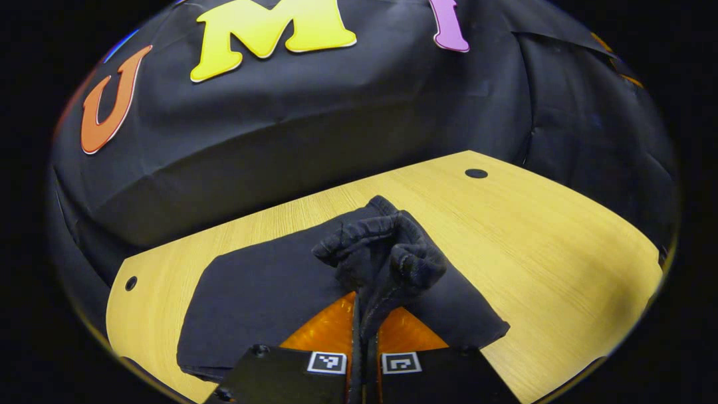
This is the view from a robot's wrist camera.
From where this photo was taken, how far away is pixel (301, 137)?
approx. 15.0 inches
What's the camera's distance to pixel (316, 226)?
approx. 12.5 inches
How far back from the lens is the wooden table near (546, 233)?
approx. 8.7 inches
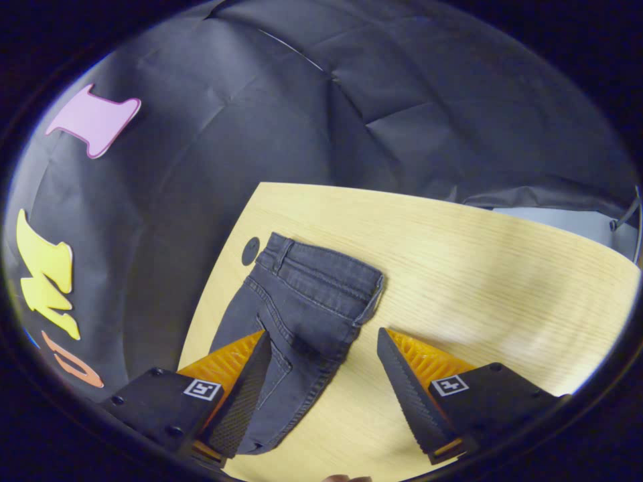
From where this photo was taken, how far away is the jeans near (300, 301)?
approx. 7.3 inches
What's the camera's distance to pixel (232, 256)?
approx. 15.1 inches
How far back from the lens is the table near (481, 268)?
approx. 4.4 inches
